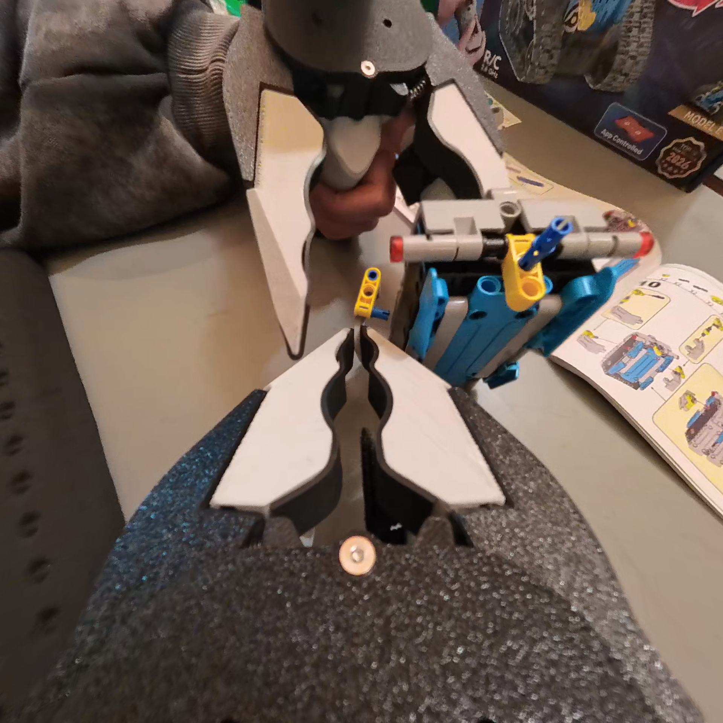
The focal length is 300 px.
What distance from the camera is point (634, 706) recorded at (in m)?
0.037

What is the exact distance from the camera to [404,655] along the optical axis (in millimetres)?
41

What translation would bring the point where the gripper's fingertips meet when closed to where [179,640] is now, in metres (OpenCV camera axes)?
(-0.025, 0.054, -0.110)

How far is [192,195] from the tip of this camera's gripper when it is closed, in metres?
0.181

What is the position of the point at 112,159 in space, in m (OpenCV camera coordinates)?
(-0.161, -0.131, 0.196)

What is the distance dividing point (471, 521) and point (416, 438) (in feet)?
0.075

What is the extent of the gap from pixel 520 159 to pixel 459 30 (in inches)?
7.06

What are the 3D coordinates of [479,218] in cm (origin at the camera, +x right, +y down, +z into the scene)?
(3.7, -4.4, 9.4)

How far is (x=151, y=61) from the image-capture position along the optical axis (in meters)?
0.183

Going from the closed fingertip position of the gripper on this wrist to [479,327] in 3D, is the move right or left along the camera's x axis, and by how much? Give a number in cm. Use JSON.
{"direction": "right", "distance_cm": 4.3}

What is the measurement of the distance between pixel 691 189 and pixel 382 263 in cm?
27.6

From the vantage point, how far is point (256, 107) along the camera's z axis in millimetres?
114

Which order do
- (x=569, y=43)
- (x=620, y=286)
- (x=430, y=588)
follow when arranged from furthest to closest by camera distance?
1. (x=569, y=43)
2. (x=620, y=286)
3. (x=430, y=588)

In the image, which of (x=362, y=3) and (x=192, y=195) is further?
(x=192, y=195)

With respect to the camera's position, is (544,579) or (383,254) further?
(383,254)

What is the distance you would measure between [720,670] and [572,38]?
43.3cm

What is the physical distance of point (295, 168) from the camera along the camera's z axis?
4.54 inches

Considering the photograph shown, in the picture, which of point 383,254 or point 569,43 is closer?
point 383,254

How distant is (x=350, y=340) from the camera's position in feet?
0.405

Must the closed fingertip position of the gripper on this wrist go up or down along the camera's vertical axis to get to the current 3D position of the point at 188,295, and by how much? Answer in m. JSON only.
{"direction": "up", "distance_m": 0.033}

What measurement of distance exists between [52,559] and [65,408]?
0.252ft

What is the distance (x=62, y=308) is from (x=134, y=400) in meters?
0.096

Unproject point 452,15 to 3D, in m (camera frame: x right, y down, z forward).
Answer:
(0.097, -0.368, 0.322)

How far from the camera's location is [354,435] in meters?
0.179

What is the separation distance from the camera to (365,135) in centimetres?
15.4

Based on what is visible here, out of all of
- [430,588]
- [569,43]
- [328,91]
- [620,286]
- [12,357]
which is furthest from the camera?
[569,43]

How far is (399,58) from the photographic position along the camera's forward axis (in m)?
0.127
